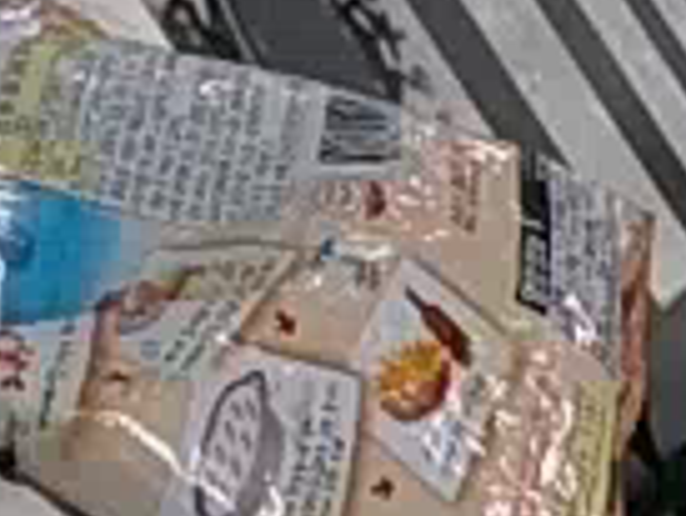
Q1. depth of the spot at 628,47
No need to be exact.
A1. About 4.0 m from the camera.

Q2. Along the viewing direction, how far away is the spot at 503,12? No need to be exact.
A2. It's about 3.3 m away.

Q3. Seen from the camera, which is farther off, the spot at 292,2 or the spot at 558,137?
A3. The spot at 558,137, by depth.

Q4. Taking depth into account, what's the distance between the spot at 503,12 and the spot at 558,137? No need to be exact.
A4. They're about 0.5 m apart.

